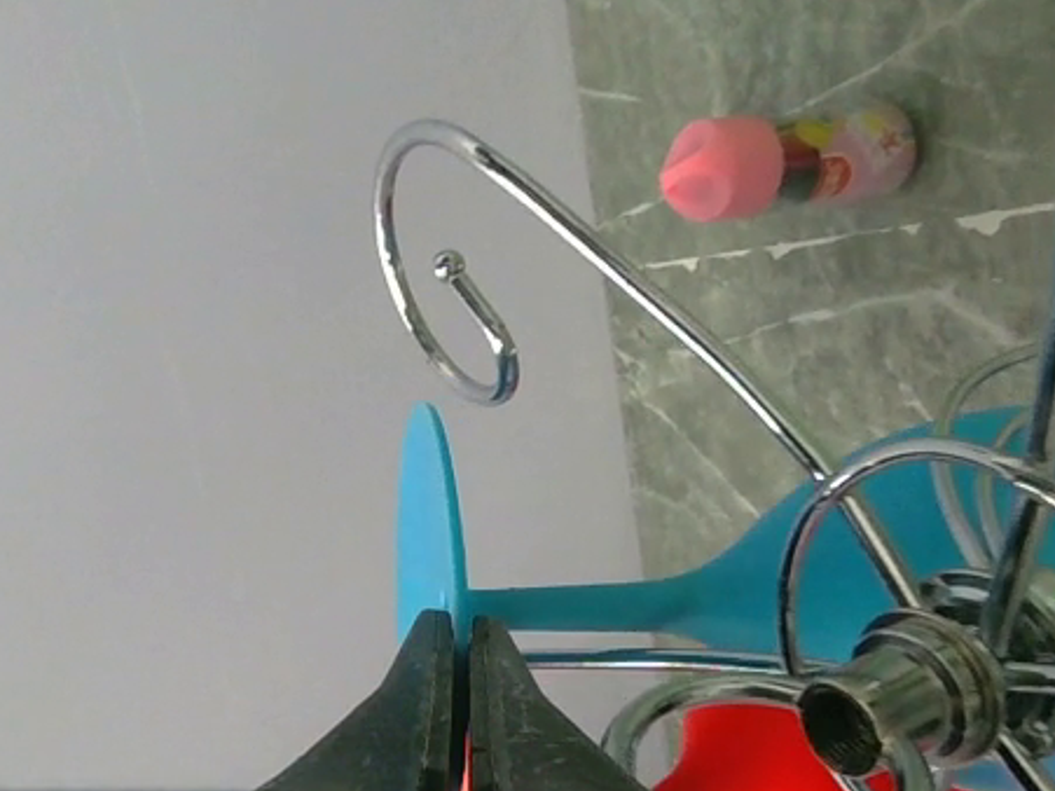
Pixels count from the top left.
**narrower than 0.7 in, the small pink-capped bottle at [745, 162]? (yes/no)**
no

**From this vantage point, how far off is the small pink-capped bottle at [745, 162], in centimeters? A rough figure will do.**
37 cm

